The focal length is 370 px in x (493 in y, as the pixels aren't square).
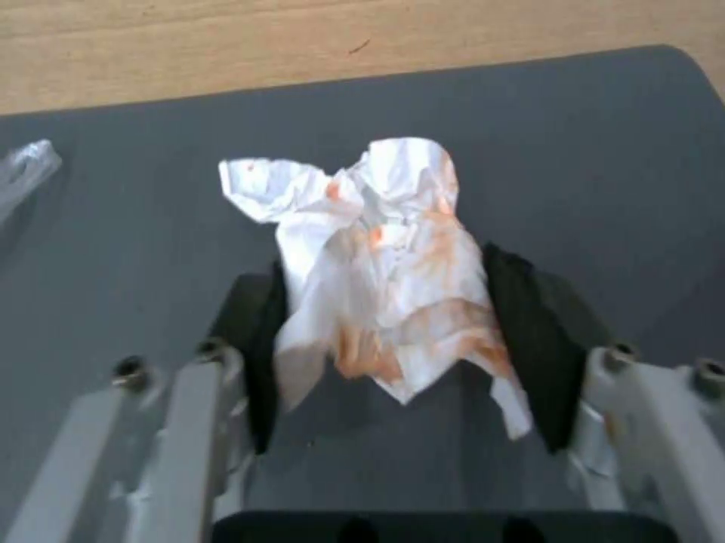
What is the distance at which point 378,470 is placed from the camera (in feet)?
0.358

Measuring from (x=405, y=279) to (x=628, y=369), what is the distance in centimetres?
5.7

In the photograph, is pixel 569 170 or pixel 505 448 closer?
pixel 505 448

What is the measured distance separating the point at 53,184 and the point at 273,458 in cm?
11.9

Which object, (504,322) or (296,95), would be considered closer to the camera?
(504,322)

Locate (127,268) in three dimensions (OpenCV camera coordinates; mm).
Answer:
(-84, -1, 129)

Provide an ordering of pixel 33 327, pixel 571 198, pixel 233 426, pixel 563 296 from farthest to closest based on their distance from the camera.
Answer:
pixel 571 198 > pixel 33 327 > pixel 563 296 > pixel 233 426

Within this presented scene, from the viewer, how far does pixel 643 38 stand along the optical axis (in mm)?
191

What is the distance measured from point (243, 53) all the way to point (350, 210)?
0.103 metres

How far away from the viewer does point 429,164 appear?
0.402 feet

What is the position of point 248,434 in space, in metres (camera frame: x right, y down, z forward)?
(-0.028, 0.029, 0.087)

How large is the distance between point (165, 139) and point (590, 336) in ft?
0.524

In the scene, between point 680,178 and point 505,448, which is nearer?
point 505,448

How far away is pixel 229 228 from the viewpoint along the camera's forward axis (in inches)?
5.37

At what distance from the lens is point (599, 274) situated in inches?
5.37

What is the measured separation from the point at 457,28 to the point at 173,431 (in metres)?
0.190

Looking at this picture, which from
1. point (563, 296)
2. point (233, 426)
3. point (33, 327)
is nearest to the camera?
point (233, 426)

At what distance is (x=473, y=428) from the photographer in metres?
0.114

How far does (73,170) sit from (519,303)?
6.63 inches

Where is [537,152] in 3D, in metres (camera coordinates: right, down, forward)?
(0.074, -0.038, 0.157)

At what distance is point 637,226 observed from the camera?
145 mm

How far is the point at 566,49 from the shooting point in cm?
18.7

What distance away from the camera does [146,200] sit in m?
0.140
